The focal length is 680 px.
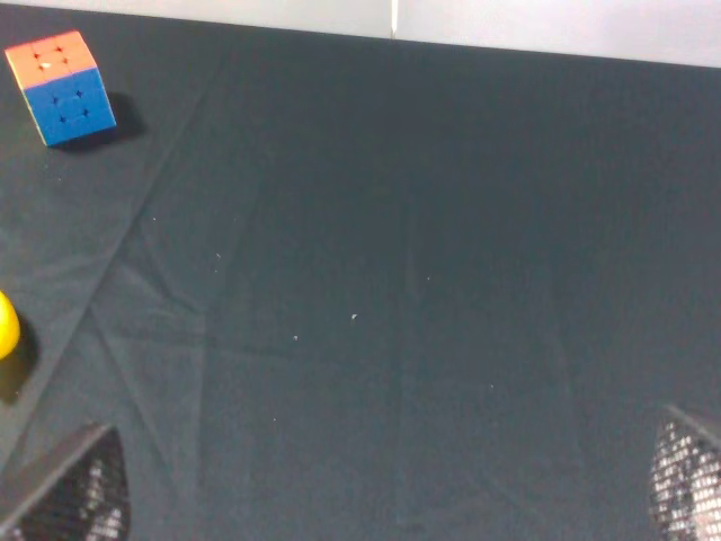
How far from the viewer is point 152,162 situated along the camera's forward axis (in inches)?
21.02

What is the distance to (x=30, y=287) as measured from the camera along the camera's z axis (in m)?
0.457

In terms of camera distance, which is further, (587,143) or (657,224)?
(587,143)

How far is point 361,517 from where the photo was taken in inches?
14.32

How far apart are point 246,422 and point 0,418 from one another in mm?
141

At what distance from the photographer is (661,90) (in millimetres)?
590

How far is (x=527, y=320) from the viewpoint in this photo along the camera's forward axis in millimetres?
442

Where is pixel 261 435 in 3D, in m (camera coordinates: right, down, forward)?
(-0.057, 0.094, 0.392)

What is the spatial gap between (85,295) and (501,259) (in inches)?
11.00

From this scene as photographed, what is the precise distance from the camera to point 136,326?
17.26 inches

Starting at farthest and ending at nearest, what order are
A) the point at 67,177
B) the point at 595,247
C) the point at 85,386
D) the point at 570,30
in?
the point at 570,30 > the point at 67,177 > the point at 595,247 > the point at 85,386

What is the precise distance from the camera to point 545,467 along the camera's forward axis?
0.382 m

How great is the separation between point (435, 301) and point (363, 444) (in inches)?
4.36

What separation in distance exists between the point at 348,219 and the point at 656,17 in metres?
0.328

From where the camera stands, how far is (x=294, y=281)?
46.1cm

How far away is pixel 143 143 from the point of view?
1.794 feet

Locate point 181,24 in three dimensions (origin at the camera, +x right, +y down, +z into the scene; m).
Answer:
(-0.171, -0.233, 0.653)

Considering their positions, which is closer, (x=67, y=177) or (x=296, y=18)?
(x=67, y=177)

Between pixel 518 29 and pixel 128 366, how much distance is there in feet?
1.436

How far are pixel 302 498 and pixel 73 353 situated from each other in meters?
0.171

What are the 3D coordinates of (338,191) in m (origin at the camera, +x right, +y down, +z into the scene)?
(-0.018, -0.060, 0.515)

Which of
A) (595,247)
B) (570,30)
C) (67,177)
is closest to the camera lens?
(595,247)

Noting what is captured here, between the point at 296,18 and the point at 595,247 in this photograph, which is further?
the point at 296,18
